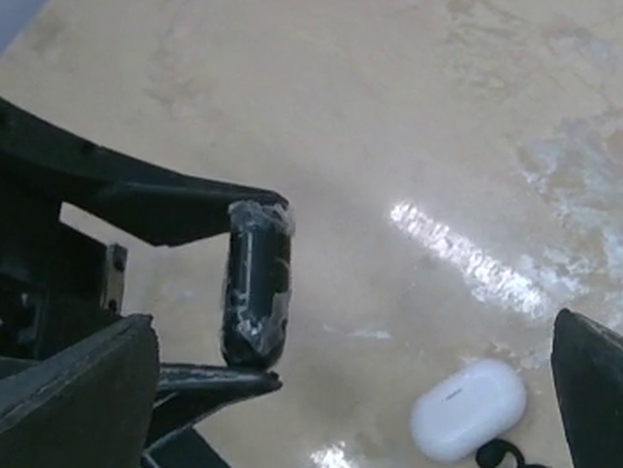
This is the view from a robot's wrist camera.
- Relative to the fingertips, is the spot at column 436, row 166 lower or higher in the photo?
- higher
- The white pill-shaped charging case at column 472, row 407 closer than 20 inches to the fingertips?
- yes
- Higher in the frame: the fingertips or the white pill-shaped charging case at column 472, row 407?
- the fingertips
